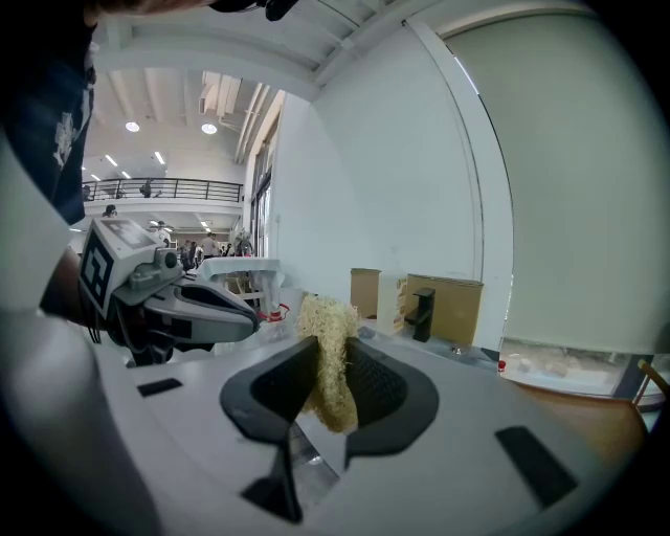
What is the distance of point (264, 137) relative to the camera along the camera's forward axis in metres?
3.884

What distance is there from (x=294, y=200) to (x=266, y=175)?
8.506 feet

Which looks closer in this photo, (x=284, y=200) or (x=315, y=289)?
(x=315, y=289)

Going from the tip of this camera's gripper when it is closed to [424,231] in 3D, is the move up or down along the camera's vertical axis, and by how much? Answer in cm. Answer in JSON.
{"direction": "up", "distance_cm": 17.5}

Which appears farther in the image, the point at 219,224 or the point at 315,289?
the point at 219,224

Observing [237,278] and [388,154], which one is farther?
[237,278]

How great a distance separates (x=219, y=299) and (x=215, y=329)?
0.163 feet

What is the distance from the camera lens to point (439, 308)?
492mm

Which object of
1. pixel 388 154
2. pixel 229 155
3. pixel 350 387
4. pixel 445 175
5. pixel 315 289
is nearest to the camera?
pixel 350 387

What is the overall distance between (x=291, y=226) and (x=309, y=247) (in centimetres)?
45.3

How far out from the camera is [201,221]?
4.642 metres

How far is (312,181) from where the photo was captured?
4.063 feet

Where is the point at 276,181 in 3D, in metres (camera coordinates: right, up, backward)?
(-0.811, 1.133, -1.987)

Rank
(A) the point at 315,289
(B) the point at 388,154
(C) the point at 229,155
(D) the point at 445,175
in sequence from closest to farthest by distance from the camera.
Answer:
(D) the point at 445,175
(B) the point at 388,154
(A) the point at 315,289
(C) the point at 229,155

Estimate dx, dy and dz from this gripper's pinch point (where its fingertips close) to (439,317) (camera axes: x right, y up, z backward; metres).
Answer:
(0.378, -0.143, -0.383)

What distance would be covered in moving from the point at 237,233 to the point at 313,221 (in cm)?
402.3

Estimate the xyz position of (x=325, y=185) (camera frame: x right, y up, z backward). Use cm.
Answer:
(-7.5, 57.0, -109.8)

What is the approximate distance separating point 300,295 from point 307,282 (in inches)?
4.94

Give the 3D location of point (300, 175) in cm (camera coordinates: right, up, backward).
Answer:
(-33.3, 85.4, -140.7)

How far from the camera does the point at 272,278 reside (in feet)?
4.362

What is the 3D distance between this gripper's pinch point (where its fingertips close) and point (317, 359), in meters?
0.017

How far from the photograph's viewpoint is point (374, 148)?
2.413ft

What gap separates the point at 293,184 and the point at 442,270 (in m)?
1.565

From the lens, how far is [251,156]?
14.965ft

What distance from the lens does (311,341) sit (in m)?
0.096

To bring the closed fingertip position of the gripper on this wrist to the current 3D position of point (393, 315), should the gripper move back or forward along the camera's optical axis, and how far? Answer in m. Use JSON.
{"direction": "forward", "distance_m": 0.393}

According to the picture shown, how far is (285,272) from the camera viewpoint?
67.08 inches
